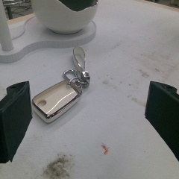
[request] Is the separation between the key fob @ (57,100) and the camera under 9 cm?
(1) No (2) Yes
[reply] 1
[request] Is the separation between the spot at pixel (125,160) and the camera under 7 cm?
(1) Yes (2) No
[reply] 2
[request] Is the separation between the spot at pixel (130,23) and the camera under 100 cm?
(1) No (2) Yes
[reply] 2
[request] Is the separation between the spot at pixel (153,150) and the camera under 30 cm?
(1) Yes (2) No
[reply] 1
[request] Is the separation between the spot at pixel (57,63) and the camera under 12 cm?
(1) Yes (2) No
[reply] 2
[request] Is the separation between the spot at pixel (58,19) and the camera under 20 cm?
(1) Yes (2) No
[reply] 2
